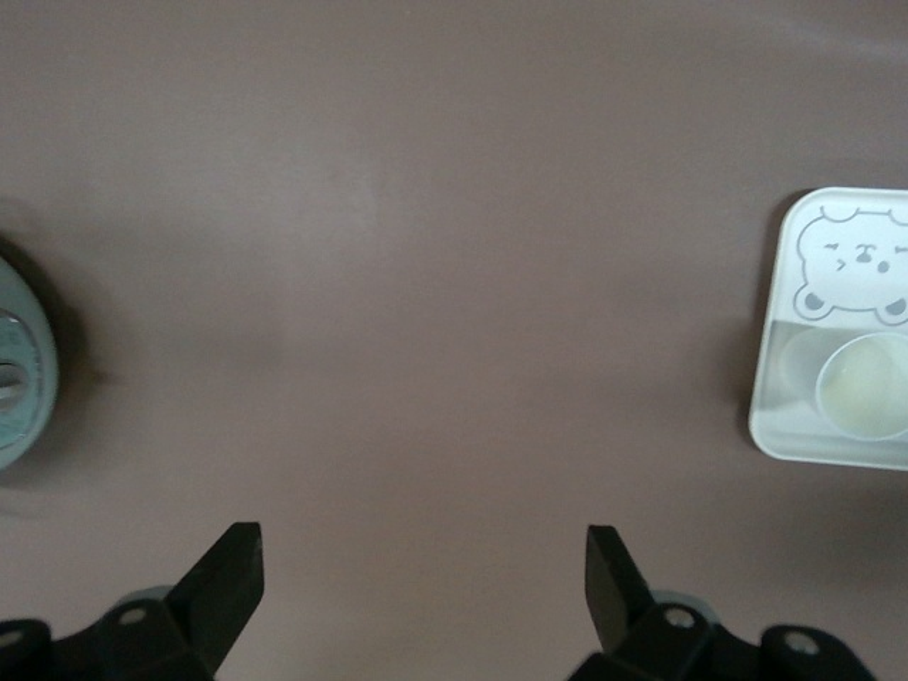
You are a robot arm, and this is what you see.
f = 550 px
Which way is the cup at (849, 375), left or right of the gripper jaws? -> Right!
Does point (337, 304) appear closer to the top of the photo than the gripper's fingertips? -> Yes.
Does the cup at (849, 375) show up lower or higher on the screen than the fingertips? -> The cup at (849, 375) is higher in the 2D image.
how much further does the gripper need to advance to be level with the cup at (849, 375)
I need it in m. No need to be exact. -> 0.29 metres ahead.
